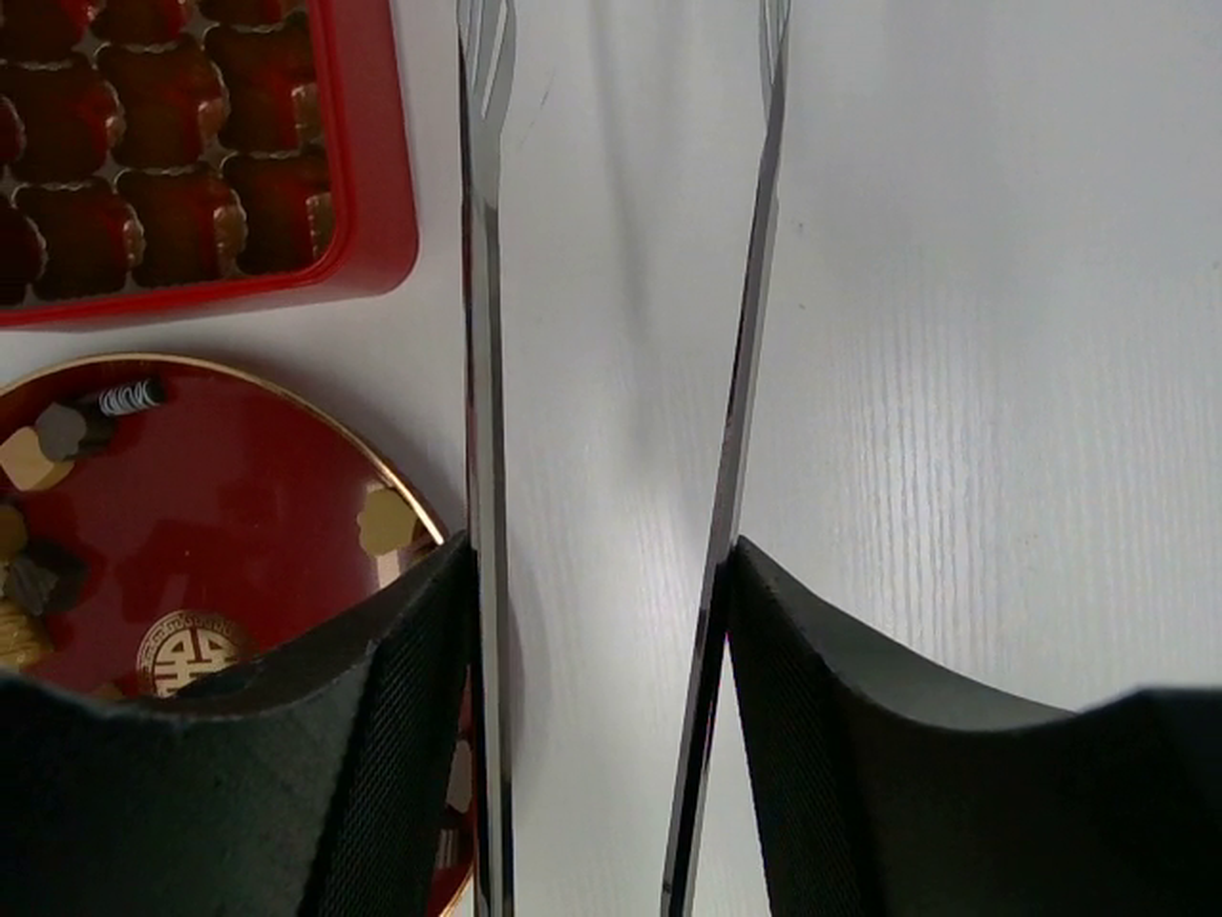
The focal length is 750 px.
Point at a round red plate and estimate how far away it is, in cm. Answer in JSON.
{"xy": [222, 501], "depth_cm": 32.7}
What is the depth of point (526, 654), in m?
0.32
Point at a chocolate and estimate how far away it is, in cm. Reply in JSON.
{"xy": [73, 430], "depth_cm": 31.5}
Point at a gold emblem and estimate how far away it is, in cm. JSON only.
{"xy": [188, 644], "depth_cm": 34.0}
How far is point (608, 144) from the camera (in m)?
0.28
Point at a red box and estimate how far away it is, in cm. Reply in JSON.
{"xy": [367, 258], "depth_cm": 26.4}
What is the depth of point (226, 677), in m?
0.08
